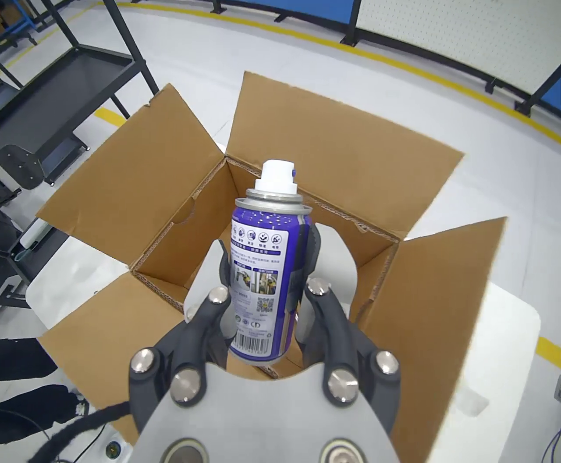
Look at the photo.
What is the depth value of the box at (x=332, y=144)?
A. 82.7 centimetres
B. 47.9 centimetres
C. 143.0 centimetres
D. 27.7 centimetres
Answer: D
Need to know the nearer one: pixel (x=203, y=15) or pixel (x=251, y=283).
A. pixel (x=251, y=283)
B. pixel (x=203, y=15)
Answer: A
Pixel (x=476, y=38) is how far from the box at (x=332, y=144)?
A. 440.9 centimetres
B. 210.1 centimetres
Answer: B
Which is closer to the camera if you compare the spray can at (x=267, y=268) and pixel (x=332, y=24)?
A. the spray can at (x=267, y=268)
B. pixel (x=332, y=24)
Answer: A
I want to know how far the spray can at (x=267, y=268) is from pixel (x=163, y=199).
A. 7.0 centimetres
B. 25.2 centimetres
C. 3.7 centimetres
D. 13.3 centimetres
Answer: B
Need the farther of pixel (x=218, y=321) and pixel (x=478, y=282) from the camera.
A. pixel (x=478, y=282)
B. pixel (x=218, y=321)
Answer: A
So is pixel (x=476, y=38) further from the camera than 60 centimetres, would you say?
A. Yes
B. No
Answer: A
